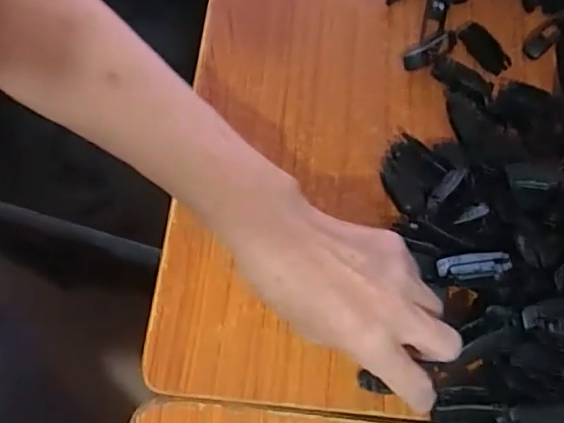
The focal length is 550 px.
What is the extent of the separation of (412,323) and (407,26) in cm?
27.8

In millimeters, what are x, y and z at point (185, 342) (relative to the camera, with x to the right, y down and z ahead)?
(-63, 85, 361)

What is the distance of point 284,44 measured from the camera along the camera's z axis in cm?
44.5

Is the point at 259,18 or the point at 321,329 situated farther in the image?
the point at 259,18

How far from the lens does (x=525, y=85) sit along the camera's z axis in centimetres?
45.2

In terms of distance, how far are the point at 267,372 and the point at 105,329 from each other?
1.980ft

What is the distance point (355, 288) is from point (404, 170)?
14.9 centimetres

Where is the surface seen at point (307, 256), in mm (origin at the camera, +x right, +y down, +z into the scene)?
(14, 24, 295)

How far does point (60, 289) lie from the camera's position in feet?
2.91

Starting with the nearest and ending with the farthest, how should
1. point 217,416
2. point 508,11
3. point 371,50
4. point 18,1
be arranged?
point 18,1 → point 217,416 → point 371,50 → point 508,11

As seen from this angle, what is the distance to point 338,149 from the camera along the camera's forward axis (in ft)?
1.37

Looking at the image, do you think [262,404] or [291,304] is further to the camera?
[262,404]

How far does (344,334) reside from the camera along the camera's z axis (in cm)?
29.3

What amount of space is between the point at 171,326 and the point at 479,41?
345 millimetres

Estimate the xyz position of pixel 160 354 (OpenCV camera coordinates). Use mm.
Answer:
(-77, 91, 355)

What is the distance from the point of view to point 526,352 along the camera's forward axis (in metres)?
0.35

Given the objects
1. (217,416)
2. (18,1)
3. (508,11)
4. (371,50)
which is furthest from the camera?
(508,11)

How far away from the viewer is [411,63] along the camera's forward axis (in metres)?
0.44

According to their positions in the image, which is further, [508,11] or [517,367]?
[508,11]

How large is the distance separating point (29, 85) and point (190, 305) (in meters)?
0.17

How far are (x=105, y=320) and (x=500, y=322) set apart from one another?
69.2cm

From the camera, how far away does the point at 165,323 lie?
36.2 cm

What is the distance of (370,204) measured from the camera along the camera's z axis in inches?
16.05
